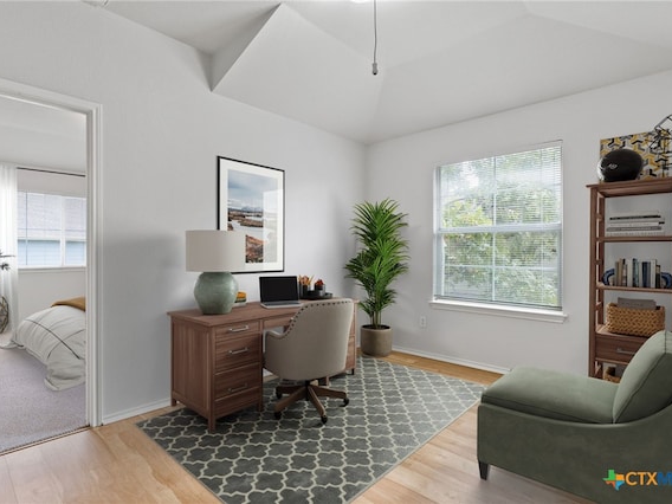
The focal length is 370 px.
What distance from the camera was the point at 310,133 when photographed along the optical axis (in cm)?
415

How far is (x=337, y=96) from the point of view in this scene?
3808 mm

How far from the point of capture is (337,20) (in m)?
2.92

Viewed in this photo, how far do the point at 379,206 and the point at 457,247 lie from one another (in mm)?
989

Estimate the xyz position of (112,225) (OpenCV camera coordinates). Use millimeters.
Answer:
(-1584, -189, 2617)

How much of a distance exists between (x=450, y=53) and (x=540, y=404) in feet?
9.30

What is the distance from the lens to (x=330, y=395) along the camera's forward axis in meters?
2.89

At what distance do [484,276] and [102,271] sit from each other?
3499mm

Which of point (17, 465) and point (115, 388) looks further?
point (115, 388)

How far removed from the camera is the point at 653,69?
2974 mm

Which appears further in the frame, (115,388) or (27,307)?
(27,307)

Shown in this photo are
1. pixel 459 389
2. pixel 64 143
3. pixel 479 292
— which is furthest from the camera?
pixel 64 143

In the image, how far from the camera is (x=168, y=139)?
2913mm

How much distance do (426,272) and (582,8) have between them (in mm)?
2649

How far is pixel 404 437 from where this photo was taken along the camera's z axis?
246 centimetres

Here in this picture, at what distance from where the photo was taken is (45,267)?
19.4ft

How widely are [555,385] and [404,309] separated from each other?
2.53 meters

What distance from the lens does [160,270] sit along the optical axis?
2.88 m

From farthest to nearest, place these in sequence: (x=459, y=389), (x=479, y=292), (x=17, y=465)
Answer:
(x=479, y=292) > (x=459, y=389) > (x=17, y=465)

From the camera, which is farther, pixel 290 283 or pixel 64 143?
pixel 64 143

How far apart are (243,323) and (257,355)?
0.28 m

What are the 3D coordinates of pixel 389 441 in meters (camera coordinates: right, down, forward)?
(0.34, 1.21, 2.39)

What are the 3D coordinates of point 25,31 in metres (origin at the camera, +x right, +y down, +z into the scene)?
(-1.90, -1.35, 2.24)
